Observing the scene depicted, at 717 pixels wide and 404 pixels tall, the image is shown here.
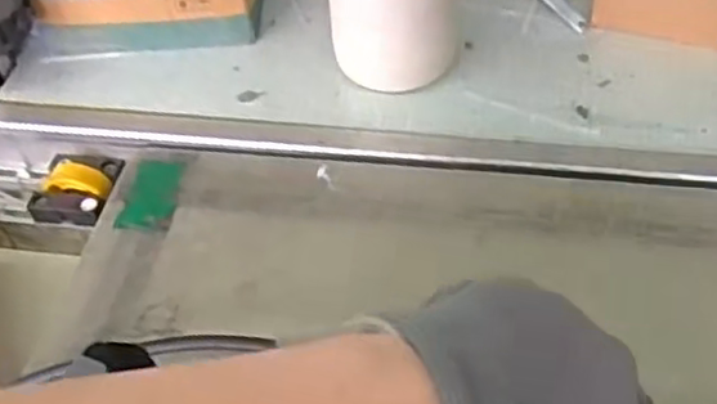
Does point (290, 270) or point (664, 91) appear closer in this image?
point (290, 270)

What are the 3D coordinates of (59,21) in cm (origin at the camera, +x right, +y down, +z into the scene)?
(-22.4, -13.7, 62.9)

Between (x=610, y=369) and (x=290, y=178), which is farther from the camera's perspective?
(x=290, y=178)

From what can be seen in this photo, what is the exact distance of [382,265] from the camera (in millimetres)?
513

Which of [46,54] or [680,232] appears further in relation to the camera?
[46,54]

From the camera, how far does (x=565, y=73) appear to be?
60.3 centimetres

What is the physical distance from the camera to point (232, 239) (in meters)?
0.538

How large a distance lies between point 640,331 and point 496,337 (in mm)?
229

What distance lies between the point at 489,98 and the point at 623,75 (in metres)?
0.105

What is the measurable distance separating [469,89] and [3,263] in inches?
14.60

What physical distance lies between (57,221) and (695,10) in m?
0.498

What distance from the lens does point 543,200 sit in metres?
0.527

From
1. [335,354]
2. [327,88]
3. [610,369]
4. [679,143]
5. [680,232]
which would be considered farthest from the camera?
[327,88]

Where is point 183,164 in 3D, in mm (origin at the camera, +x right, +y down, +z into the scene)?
(-121, -27, 583)

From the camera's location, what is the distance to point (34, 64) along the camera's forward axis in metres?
0.666

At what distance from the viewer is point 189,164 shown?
1.911ft

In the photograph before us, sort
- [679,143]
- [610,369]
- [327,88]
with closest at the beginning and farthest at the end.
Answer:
[610,369] < [679,143] < [327,88]

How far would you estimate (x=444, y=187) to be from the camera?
1.786 feet

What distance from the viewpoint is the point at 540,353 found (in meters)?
0.270

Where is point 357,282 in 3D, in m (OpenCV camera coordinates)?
(0.000, 0.049, 0.509)

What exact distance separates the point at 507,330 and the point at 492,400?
27mm

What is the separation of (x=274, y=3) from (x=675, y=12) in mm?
327

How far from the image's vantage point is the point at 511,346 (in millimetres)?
270
